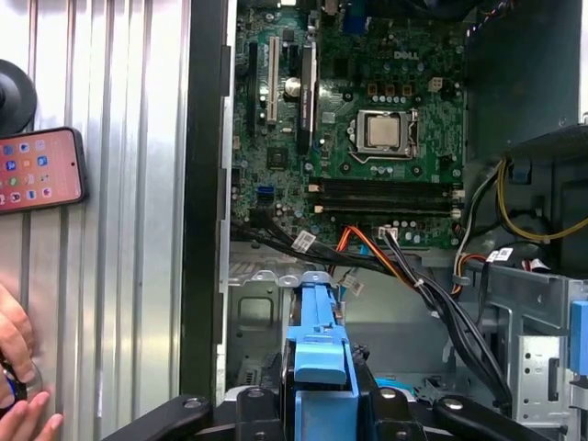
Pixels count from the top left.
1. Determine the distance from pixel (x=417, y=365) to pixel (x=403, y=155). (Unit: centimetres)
I'd say 22.8 cm.
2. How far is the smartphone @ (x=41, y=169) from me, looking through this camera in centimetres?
I'd estimate 36.7 cm.
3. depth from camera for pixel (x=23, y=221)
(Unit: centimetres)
About 37.8 cm from the camera.
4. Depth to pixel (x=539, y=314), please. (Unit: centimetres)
Close to 26.4 cm.
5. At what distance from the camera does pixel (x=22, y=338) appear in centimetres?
That's 35.5 cm.
